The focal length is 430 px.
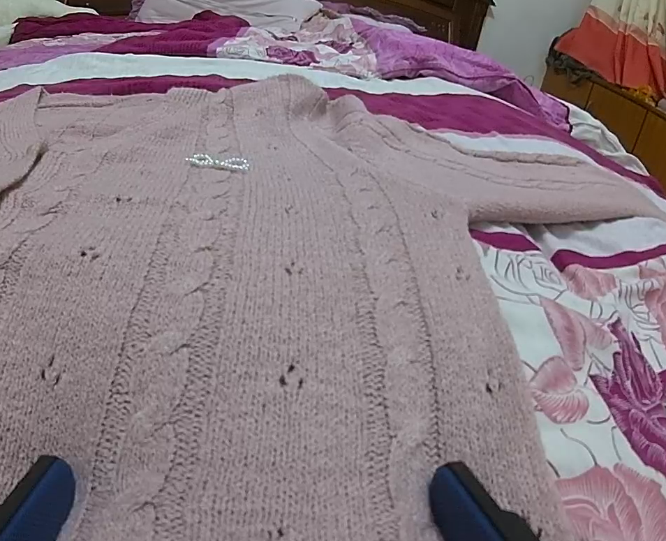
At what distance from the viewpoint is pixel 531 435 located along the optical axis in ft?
0.38

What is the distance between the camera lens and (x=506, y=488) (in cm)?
9.9

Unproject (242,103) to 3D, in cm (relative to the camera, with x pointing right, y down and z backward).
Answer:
(-6.4, -13.1, -31.0)

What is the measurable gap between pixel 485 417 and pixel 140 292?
11.5 centimetres

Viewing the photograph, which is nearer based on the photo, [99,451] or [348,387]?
[99,451]

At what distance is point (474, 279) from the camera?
17.7 cm

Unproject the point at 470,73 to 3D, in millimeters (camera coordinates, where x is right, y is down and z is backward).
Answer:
(250, -346, -668)

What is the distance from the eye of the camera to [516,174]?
0.35 meters

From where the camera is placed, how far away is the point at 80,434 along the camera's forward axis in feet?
0.28

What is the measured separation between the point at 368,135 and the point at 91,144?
0.620 feet

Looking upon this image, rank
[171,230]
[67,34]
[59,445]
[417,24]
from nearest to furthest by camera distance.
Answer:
[59,445] < [171,230] < [67,34] < [417,24]

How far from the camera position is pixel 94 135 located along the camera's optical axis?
0.26 m

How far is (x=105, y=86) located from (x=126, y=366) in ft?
1.31

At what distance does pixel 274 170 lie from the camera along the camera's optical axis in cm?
23.9

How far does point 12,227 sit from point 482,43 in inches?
88.54

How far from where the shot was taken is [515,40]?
1862 mm

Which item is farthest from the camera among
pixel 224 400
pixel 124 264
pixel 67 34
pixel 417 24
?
pixel 417 24

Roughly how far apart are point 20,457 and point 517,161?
1.391 feet

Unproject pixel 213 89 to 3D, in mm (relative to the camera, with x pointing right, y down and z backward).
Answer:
(-117, -198, -419)

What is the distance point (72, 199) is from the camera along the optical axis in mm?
165

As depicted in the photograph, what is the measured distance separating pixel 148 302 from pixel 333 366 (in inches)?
2.38

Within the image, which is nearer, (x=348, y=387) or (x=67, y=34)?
(x=348, y=387)
